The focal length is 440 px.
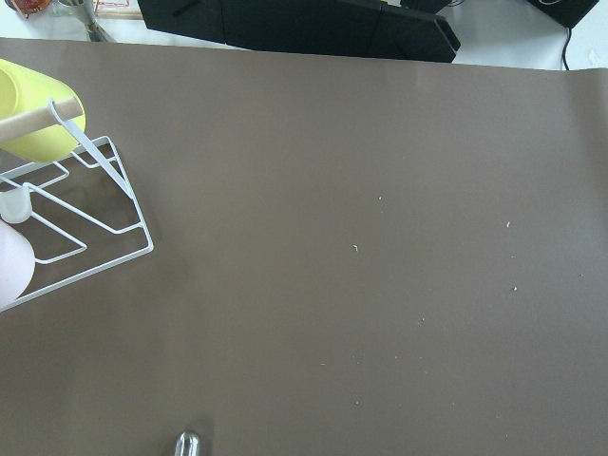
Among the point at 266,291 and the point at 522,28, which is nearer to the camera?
the point at 266,291

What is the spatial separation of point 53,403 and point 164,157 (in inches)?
10.31

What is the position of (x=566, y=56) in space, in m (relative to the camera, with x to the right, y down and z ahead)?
(0.406, -0.270, 0.681)

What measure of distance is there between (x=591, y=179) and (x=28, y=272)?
592mm

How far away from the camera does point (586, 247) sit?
0.498 metres

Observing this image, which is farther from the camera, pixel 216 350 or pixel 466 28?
pixel 466 28

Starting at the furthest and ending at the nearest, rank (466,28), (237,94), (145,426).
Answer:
(466,28), (237,94), (145,426)

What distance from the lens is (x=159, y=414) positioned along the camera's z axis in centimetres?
41.3

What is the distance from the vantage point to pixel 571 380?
1.505 feet

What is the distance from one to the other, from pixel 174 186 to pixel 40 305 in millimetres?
173

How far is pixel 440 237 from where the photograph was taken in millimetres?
484

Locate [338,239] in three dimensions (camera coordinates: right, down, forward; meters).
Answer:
(0.037, 0.010, 0.472)

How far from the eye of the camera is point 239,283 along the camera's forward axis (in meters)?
0.451

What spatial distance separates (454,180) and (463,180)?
10 millimetres

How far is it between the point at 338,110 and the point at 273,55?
0.102m

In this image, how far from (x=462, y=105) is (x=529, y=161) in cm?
10.2

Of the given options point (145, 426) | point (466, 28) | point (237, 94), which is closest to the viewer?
point (145, 426)

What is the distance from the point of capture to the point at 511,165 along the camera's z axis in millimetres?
514

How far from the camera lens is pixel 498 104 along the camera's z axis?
532 mm

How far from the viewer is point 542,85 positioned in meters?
0.545

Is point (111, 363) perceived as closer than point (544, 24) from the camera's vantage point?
Yes

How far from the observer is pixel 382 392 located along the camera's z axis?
1.435 feet

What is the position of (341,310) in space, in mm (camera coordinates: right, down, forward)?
(38, 82, 454)
